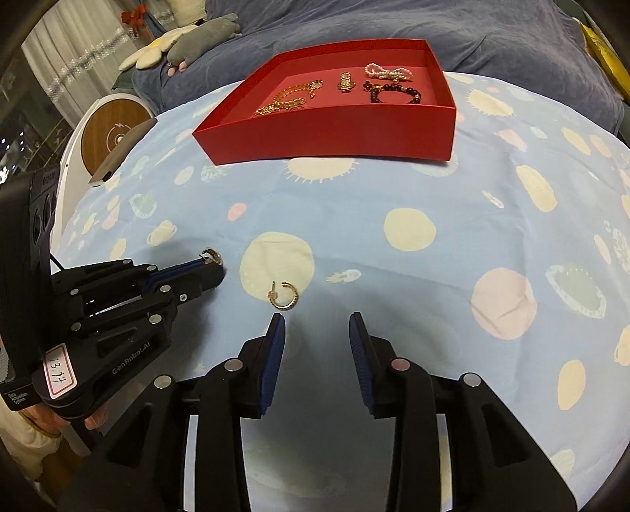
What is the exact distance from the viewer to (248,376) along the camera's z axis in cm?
7.5

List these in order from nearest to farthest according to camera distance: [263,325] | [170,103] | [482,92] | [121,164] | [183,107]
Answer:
1. [263,325]
2. [482,92]
3. [121,164]
4. [183,107]
5. [170,103]

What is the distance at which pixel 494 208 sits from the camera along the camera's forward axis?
0.14m

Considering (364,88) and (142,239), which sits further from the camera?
(364,88)

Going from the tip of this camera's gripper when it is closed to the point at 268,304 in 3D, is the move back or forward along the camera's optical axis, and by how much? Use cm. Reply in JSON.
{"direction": "forward", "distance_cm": 1.9}

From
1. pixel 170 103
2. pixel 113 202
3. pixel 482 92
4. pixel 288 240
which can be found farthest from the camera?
pixel 170 103

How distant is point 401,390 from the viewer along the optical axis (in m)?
0.07

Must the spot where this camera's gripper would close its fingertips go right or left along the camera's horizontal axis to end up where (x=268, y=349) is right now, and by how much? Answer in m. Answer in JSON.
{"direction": "left", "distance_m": 0.020}

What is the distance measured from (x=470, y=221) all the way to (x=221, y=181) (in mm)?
224

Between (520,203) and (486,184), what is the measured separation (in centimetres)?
3.2

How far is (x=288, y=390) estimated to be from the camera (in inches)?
4.75

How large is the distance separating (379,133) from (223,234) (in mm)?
144

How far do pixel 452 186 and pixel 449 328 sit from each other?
4.15 inches

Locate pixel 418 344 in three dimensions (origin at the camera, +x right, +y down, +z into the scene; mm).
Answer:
(56, 48, 116)

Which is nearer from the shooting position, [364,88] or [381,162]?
[381,162]

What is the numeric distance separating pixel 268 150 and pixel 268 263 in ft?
0.36

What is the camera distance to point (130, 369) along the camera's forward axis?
0.257 feet

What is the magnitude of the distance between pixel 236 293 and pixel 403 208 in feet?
0.42

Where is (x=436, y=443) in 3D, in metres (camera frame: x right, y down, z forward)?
(0.031, 0.047, 0.042)

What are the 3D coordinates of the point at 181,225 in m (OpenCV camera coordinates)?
(-0.130, -0.029, 0.209)

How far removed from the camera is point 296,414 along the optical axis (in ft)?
0.37

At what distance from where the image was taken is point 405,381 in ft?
0.22

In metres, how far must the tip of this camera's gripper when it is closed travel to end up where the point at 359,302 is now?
0.03

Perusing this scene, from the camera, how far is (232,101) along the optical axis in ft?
0.79

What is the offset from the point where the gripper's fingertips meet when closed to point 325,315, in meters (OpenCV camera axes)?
(0.005, -0.002, 0.008)

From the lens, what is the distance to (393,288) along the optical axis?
0.442 ft
